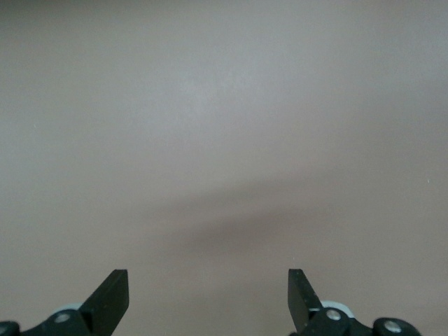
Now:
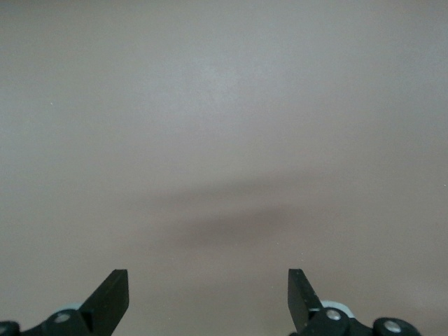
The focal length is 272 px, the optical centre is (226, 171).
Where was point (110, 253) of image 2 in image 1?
[114, 261]
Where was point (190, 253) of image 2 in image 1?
[192, 260]
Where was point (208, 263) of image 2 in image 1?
[210, 269]
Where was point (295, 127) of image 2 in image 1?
[293, 131]
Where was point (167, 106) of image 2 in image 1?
[165, 115]
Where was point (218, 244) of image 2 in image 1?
[220, 250]
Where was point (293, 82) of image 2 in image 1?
[289, 87]
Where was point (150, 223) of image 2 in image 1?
[152, 231]
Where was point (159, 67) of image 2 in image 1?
[156, 77]
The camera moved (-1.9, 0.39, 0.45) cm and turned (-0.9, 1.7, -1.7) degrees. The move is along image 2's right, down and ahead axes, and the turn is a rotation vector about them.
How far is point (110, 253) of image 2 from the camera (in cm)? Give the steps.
Same point in image 1: (114, 261)
Lens distortion: small
With the camera's turn undone = (114, 261) rotated by (0.9, -1.7, 1.7) degrees = (102, 254)
Shift in x = 102 - 110 = -8 px, too small to triangulate
Estimated depth ≈ 60.1 cm
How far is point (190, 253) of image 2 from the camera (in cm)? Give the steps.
Same point in image 1: (192, 260)
Lens distortion: small
With the camera's turn undone = (192, 260) rotated by (0.9, -1.7, 1.7) degrees = (181, 255)
Shift in x = 181 - 190 = -9 px, too small to triangulate
Estimated depth ≈ 60.2 cm
